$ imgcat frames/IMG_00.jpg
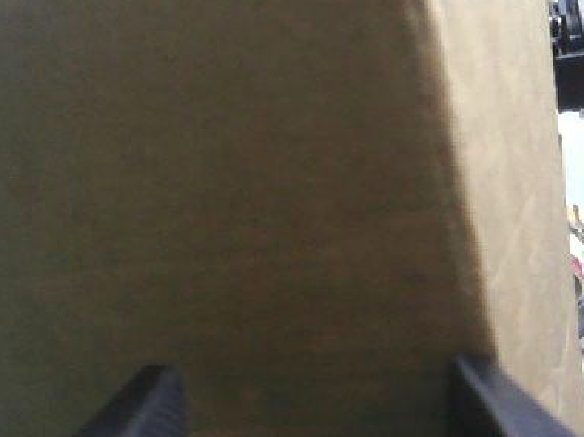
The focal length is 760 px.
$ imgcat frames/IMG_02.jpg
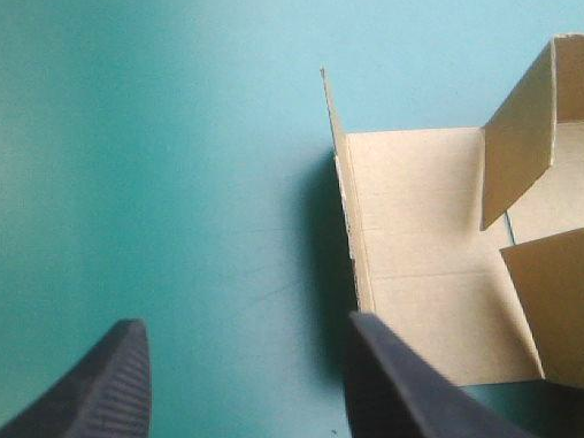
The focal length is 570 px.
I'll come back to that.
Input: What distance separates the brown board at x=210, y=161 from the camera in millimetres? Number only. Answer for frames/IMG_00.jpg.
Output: 112
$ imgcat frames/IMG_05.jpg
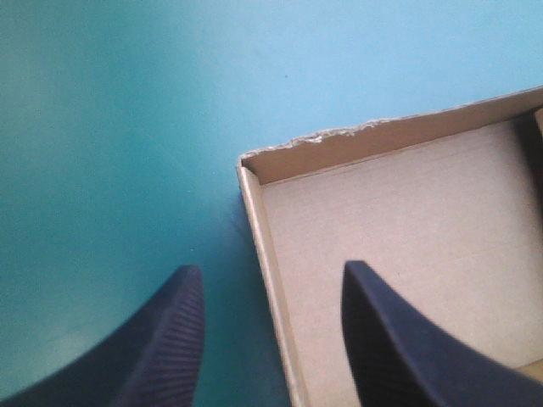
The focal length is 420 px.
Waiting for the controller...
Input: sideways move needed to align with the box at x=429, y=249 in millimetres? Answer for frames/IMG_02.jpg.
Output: right by 127
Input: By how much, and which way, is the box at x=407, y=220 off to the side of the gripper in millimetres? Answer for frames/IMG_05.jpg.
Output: right by 105
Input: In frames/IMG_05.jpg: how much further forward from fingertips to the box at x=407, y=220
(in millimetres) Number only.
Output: 184
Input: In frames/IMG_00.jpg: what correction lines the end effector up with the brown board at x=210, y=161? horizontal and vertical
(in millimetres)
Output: left by 16, then up by 40
